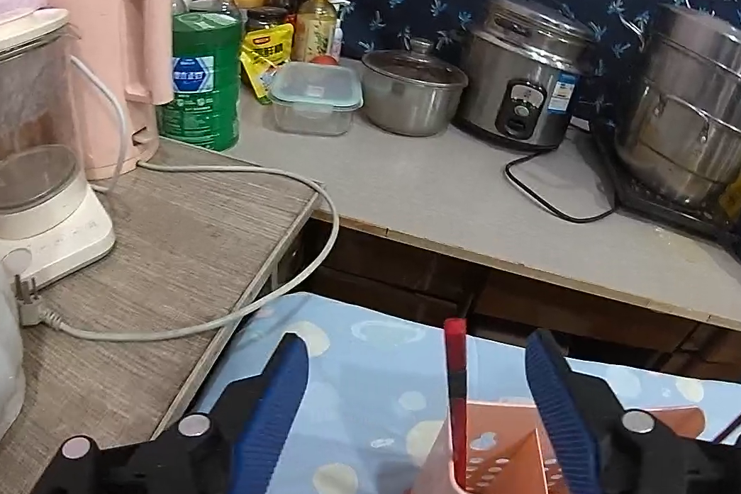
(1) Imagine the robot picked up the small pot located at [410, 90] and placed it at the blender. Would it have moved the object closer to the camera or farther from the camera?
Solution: closer
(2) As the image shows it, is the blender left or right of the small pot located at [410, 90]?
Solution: left
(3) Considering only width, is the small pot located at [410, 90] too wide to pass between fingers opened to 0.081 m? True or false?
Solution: true
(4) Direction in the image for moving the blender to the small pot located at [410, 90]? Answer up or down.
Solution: up
